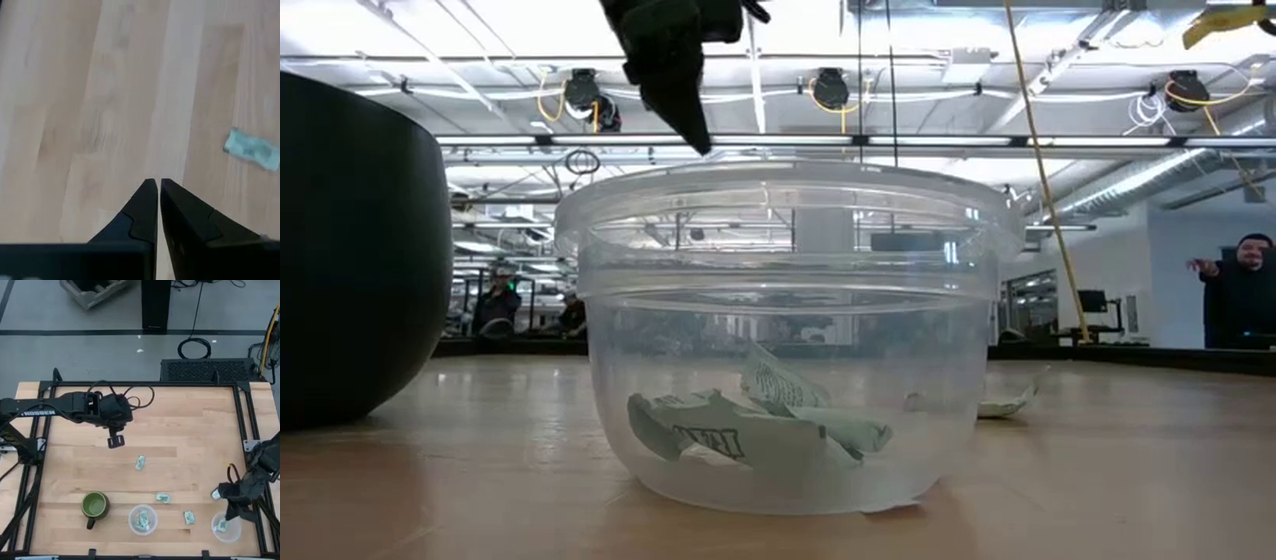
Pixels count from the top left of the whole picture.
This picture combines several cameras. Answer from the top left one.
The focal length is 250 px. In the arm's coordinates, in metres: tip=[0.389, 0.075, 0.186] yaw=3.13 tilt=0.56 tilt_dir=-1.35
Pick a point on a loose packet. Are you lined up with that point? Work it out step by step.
Loose packet: at (254, 150)
Spot straight below the gripper: (165, 190)
Offset right in the image ≈ 0.102 m
Offset up in the image ≈ 0.043 m
Image right, in the arm's axes = (cos(yaw), sin(yaw)) = (cos(3.13), sin(3.13)) = (-1.000, 0.012)
Image up, in the arm's axes = (-sin(yaw), cos(yaw)) = (-0.012, -1.000)
Move = offset right · image right + offset up · image up = 0.102 · (-1.000, 0.012) + 0.043 · (-0.012, -1.000) = (-0.103, -0.042) m
Goal = tip + move = (0.389, 0.075) + (-0.103, -0.042) = (0.286, 0.033) m
Length of the move = √((-0.103)² + (-0.042)²) = 0.111 m
Lined up (within 0.02 m)? 0.111 ≥ 0.02, so no
